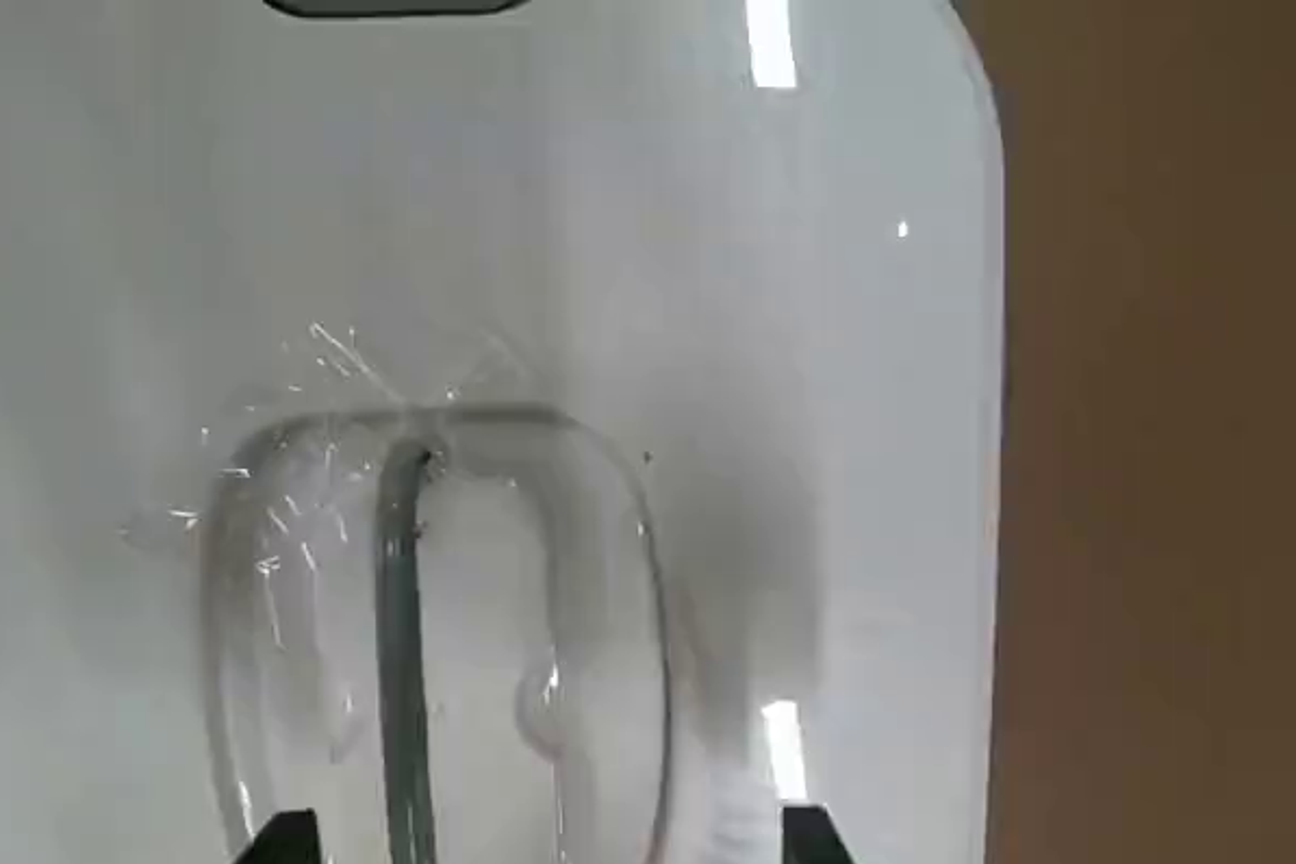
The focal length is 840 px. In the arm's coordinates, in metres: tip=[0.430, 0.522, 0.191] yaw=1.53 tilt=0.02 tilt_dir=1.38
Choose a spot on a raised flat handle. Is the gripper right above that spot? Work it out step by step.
Raised flat handle: at (404, 717)
Spot straight below the gripper: (561, 773)
Error right in the image ≈ -0.032 m
Error up in the image ≈ 0.013 m
Image right, in the arm's axes = (cos(yaw), sin(yaw)) = (cos(1.53), sin(1.53)) = (0.041, 0.999)
Image up, in the arm's axes = (-sin(yaw), cos(yaw)) = (-0.999, 0.041)
Move = error right × image right + error up × image up = -0.032 × (0.041, 0.999) + 0.013 × (-0.999, 0.041) = (-0.014, -0.031) m
Goal = tip + move = (0.430, 0.522) + (-0.014, -0.031) = (0.416, 0.491) m
Distance to move = √((-0.014)² + (-0.031)²) = 0.034 m
Lined up (within 0.02 m)? 0.034 ≥ 0.02, so no
